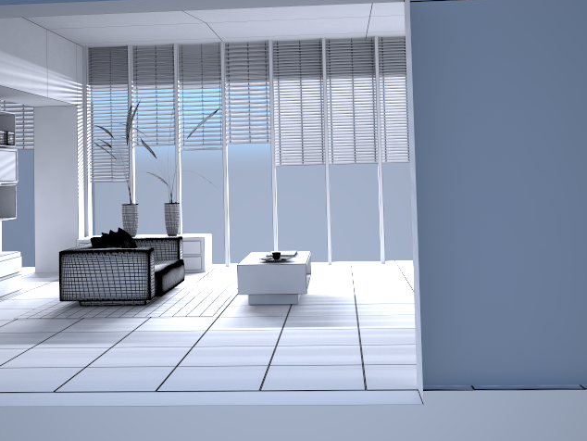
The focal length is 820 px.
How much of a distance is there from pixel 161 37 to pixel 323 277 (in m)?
3.76

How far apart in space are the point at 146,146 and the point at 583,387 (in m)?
6.95

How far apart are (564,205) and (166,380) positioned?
8.45 feet

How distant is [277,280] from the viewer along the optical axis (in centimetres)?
774

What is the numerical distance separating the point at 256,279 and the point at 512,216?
11.4 ft

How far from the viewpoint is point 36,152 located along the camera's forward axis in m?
10.9

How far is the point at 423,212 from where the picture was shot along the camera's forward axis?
4757 mm

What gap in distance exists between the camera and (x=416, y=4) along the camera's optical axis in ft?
15.4

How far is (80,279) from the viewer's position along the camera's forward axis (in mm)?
7847

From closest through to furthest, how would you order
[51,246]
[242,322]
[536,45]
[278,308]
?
[536,45] → [242,322] → [278,308] → [51,246]

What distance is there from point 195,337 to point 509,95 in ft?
10.0

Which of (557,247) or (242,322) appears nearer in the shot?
(557,247)

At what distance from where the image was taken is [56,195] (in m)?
10.9

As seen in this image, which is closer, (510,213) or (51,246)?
(510,213)

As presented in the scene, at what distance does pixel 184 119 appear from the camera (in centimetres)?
1113

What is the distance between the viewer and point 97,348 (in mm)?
6032

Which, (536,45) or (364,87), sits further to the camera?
(364,87)

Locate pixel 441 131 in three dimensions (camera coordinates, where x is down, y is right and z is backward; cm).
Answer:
(-52, 86, -472)

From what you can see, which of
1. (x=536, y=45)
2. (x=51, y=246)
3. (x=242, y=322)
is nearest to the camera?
(x=536, y=45)

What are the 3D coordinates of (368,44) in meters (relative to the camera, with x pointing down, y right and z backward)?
(-2.39, 1.03, -10.94)

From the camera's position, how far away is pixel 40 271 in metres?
11.0

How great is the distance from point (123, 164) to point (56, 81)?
1.47 m

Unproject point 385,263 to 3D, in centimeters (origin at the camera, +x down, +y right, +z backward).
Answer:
(57, 123, -1105)
